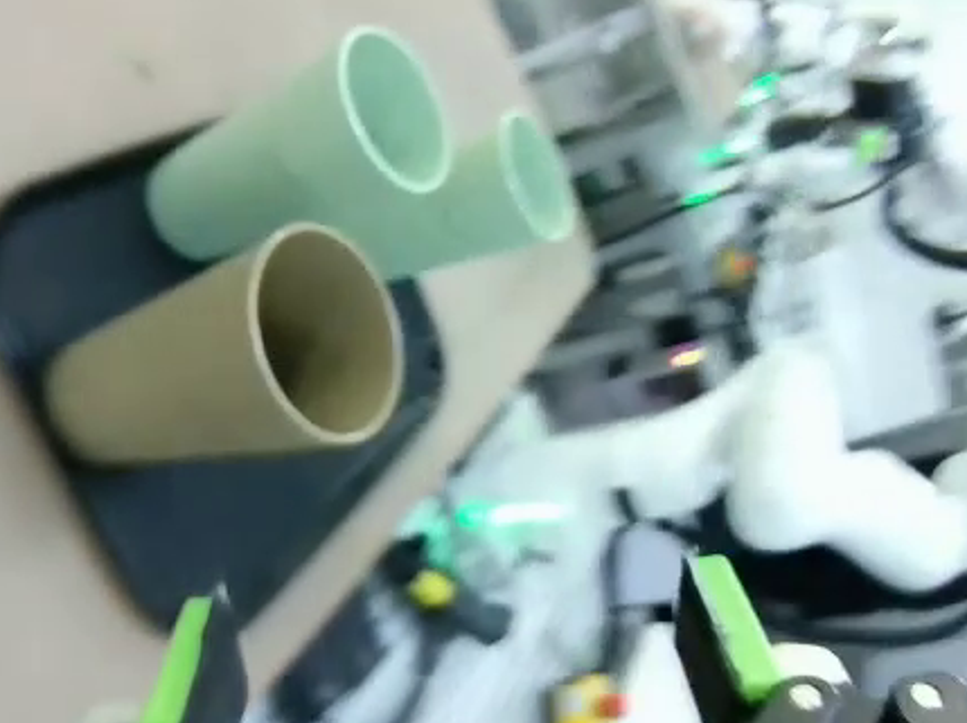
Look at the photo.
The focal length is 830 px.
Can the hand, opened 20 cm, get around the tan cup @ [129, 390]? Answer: Yes.
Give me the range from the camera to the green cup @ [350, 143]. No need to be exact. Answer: 37 cm.
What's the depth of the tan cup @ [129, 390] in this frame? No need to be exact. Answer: 33 cm.
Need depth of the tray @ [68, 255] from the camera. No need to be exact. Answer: 40 cm.
